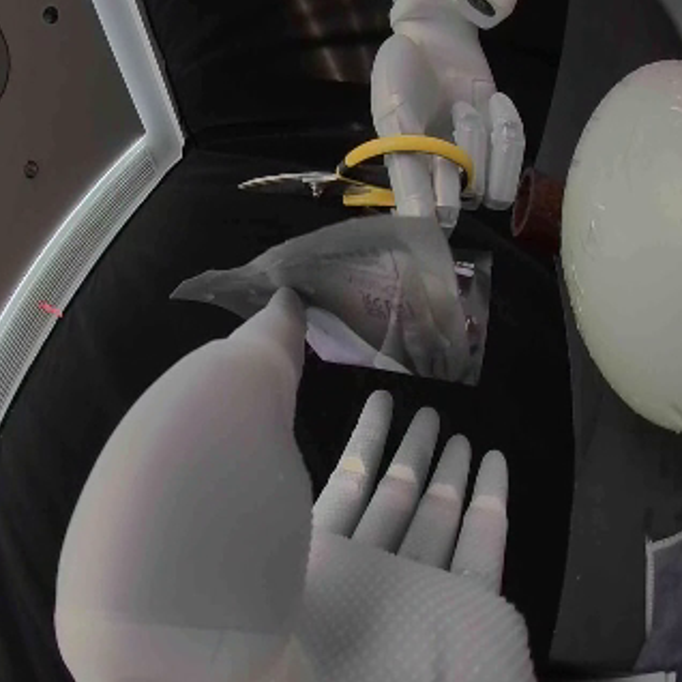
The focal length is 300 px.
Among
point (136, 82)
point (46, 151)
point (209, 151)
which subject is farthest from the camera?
point (209, 151)

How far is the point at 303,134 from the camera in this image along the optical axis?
1235 mm

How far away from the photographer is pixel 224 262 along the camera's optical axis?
906mm

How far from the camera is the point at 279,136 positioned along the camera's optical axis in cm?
125.2

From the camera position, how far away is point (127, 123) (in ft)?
3.32

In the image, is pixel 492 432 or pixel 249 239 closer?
pixel 492 432

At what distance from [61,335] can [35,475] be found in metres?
0.49

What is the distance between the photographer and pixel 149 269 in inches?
37.03

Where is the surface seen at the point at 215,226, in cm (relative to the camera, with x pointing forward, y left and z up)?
(101.8, 46.2, 36.5)

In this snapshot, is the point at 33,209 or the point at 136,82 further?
the point at 136,82

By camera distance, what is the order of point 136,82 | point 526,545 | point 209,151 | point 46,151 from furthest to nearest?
1. point 209,151
2. point 136,82
3. point 46,151
4. point 526,545

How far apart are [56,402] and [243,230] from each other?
839 millimetres

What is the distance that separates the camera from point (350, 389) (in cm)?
65.5

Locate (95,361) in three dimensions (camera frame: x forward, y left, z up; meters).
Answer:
(0.743, 0.816, -0.030)

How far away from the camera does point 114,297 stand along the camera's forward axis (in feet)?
2.90

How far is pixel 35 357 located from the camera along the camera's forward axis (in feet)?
2.49

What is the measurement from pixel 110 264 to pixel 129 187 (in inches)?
14.21

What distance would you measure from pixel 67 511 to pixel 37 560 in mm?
176

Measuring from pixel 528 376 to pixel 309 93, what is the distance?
1.19 m

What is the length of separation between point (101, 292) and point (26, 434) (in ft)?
1.78

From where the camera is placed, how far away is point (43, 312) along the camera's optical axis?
0.79m

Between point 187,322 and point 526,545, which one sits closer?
point 526,545

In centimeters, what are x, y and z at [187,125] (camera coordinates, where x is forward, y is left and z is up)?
(128.8, 76.4, 97.0)
